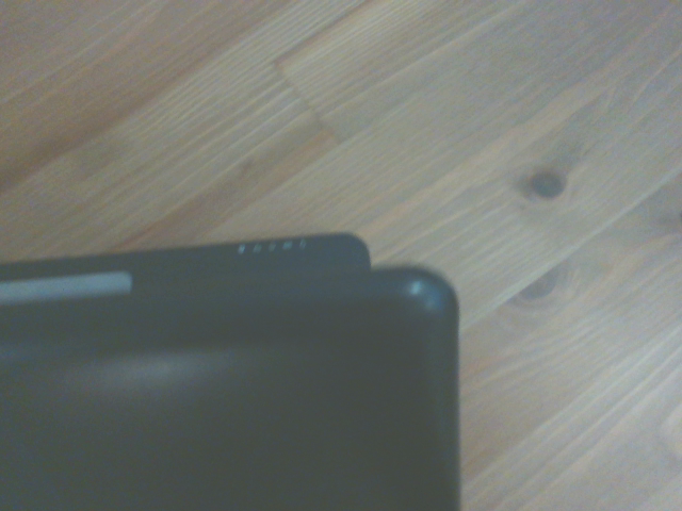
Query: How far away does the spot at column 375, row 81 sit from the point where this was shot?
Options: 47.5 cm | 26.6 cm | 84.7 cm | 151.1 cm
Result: 26.6 cm
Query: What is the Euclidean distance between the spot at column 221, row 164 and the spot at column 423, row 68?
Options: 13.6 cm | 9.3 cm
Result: 9.3 cm
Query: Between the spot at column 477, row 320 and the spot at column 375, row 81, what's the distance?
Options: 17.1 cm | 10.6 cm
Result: 10.6 cm
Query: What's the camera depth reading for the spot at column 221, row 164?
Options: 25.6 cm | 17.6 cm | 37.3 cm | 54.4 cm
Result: 25.6 cm
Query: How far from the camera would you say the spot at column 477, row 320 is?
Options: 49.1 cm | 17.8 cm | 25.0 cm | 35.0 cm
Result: 25.0 cm
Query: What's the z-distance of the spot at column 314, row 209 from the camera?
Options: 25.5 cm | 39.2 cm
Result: 25.5 cm
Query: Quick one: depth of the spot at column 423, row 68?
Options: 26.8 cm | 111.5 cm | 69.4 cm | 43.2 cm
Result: 26.8 cm
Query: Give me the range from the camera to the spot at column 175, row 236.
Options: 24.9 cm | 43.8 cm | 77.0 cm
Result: 24.9 cm
